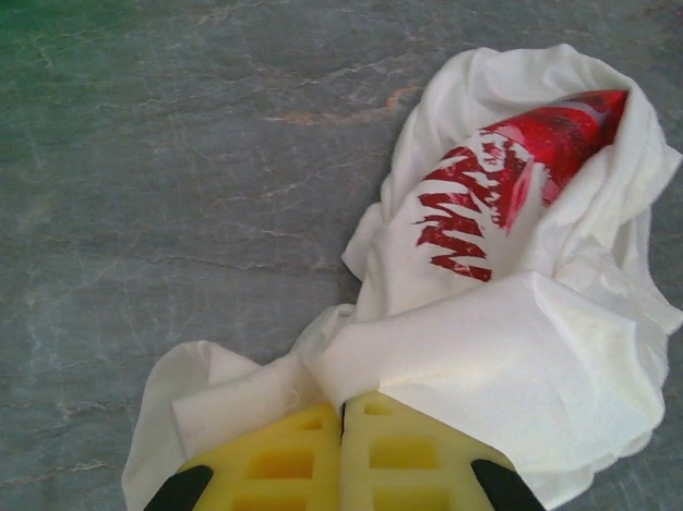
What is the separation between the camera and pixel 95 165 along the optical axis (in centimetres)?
23.9

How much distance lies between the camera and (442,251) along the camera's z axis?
0.798ft

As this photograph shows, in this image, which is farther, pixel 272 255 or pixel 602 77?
pixel 602 77

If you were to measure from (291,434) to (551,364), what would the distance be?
0.086 meters

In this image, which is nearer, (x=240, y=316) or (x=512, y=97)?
(x=240, y=316)

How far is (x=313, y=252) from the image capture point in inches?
10.41

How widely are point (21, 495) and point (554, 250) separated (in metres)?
0.295

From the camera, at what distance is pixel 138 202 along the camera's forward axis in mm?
240

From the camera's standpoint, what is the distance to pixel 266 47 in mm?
296

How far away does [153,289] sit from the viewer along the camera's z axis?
0.230 metres

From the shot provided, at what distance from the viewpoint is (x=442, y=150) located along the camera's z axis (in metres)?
0.295

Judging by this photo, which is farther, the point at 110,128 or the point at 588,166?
the point at 588,166

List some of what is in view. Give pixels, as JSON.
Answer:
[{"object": "white cloth", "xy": [430, 353]}]

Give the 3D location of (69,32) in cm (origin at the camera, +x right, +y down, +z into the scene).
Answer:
(-16.5, -13.5, 25.5)

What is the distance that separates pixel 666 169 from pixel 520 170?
4.85 inches

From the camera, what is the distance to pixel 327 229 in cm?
27.2

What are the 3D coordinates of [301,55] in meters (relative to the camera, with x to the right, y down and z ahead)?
(-0.028, -0.143, 0.303)

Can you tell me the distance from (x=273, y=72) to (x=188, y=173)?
0.096 metres
